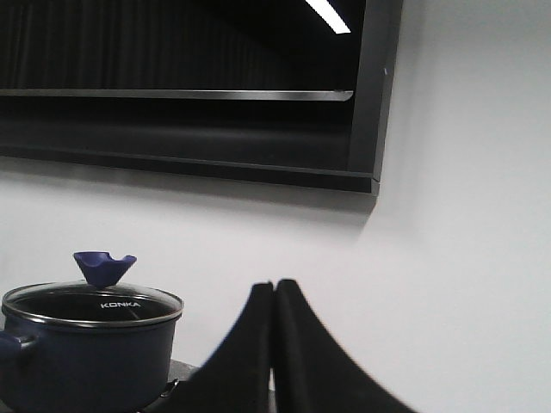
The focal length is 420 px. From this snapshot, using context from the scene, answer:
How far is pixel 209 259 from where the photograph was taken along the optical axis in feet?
2.337

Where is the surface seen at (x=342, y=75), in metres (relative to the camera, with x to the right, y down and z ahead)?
(0.090, -0.172, 0.596)

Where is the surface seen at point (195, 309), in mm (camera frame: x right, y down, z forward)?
(-141, 188, 710)

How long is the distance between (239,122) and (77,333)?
0.411 meters

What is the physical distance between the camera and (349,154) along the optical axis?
1.866ft

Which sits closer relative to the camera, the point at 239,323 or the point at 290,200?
the point at 239,323

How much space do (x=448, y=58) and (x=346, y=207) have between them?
0.251 metres

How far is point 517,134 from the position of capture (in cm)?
55.1

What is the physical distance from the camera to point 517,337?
0.539 metres

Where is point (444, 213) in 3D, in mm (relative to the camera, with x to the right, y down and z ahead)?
(229, 23, 584)

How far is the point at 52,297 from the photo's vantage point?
405 millimetres

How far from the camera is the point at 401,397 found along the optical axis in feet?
1.896

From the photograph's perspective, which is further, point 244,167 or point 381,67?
point 244,167

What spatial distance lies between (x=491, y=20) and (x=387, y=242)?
0.327m

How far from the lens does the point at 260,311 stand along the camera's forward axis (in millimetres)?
95

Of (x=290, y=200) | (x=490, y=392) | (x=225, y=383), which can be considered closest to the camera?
(x=225, y=383)

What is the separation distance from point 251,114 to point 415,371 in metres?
0.446

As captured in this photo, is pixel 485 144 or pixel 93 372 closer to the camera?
pixel 93 372

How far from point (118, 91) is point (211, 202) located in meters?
0.263

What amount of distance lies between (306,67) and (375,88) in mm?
120

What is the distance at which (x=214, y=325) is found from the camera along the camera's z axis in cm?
69.3

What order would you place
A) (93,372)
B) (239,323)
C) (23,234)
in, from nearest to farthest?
(239,323) < (93,372) < (23,234)

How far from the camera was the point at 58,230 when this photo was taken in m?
0.841
